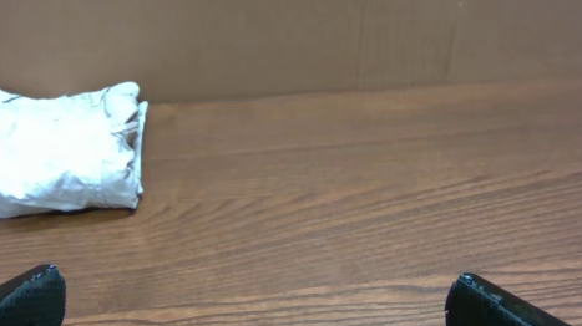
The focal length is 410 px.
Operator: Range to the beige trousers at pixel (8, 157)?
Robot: 38.4 cm
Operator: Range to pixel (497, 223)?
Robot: 37.9 cm
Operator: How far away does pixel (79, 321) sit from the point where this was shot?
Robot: 27.9 cm
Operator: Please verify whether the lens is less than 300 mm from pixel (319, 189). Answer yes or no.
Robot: no
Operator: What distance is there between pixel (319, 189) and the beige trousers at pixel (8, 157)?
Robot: 31.7 cm
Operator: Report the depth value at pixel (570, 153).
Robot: 48.2 cm
